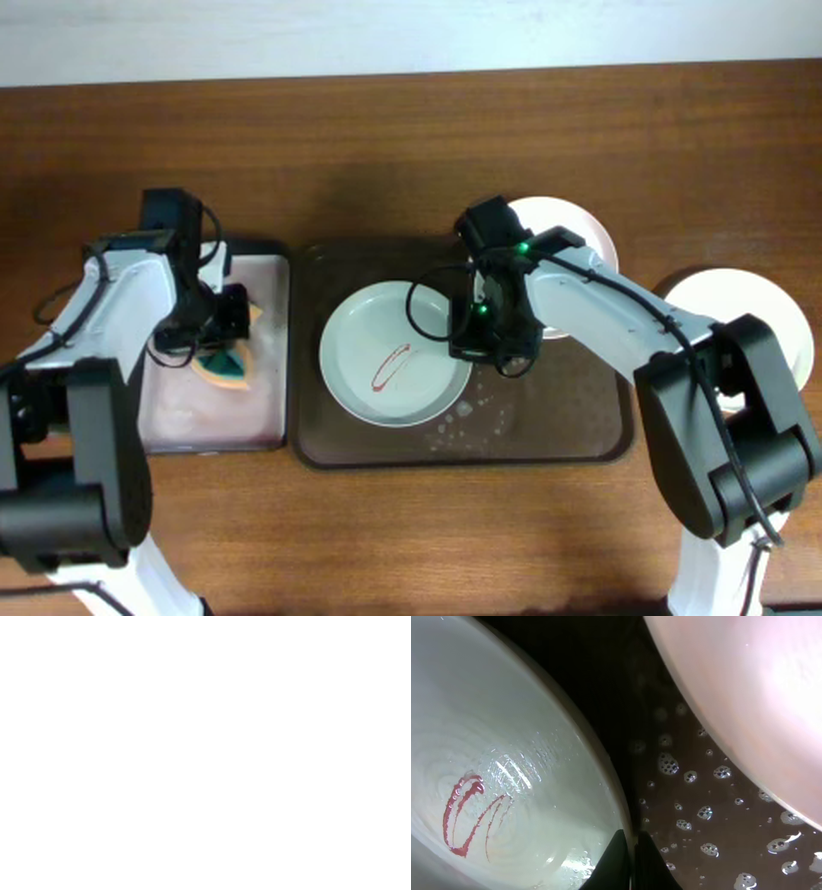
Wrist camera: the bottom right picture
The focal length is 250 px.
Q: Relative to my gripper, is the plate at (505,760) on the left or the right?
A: left
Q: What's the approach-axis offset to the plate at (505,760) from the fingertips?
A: 0.020 meters
